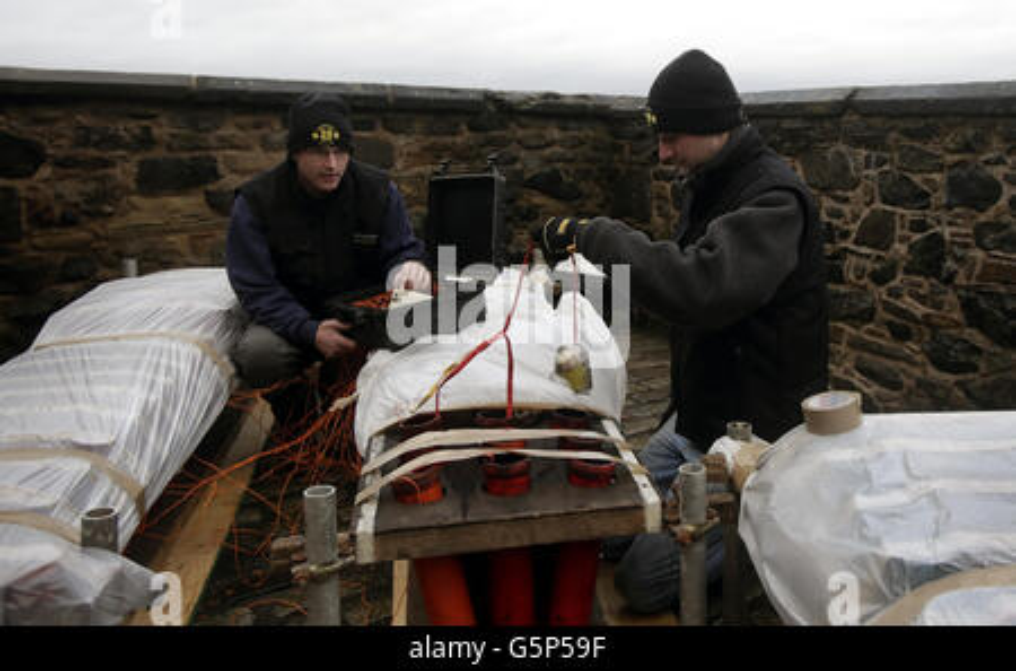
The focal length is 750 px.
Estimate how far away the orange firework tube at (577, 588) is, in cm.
165.4
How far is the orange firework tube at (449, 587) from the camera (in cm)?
157.5
